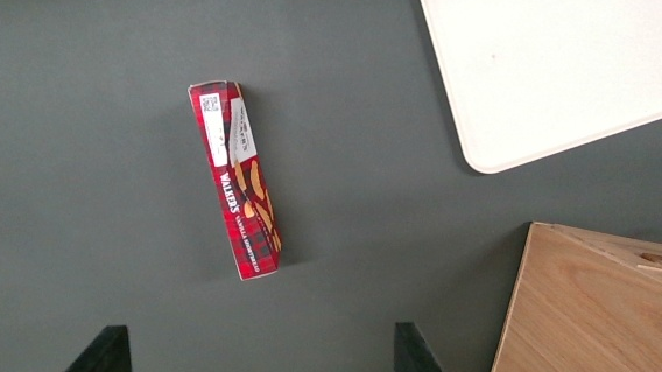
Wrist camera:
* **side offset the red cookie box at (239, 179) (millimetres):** left 43
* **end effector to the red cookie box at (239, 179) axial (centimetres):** 32.9
